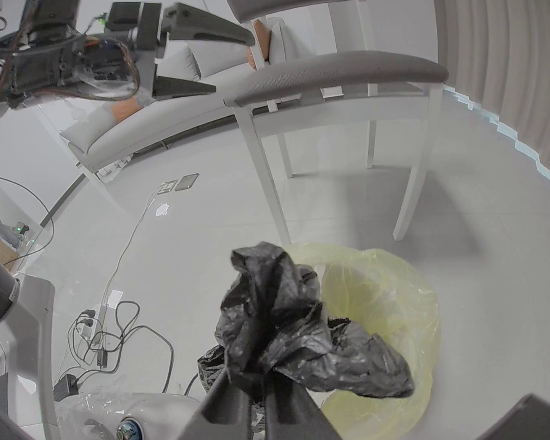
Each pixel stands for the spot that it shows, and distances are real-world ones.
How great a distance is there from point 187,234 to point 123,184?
1251mm

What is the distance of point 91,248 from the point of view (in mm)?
927

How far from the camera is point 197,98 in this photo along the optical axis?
1263mm

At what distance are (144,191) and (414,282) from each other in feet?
4.844

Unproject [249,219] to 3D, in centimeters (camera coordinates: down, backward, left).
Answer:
(-0.2, -73.3, 9.3)

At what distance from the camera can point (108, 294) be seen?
0.637 metres

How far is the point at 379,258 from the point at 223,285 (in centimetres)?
46.4

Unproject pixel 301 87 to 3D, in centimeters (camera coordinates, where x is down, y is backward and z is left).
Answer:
(-19.5, -26.8, -4.2)

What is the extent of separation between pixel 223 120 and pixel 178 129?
15.16 inches

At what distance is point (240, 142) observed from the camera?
1258 millimetres

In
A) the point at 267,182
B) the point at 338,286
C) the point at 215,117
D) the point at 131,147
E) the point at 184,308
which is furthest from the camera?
the point at 131,147

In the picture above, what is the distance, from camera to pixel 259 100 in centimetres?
28.8

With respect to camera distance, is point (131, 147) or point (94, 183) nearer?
point (131, 147)

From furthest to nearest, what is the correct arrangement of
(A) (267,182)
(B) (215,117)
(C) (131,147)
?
(C) (131,147) → (B) (215,117) → (A) (267,182)

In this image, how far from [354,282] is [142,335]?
0.660m

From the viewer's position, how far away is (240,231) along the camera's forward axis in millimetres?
700

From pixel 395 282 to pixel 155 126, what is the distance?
1875mm

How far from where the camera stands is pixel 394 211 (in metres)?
0.602

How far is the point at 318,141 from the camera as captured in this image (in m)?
1.015

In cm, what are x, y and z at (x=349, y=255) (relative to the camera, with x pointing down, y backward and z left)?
(4.6, -26.3, -10.4)

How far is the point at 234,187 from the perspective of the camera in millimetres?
904

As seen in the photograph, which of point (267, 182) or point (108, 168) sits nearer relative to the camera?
point (267, 182)

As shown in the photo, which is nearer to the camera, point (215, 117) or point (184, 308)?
point (184, 308)
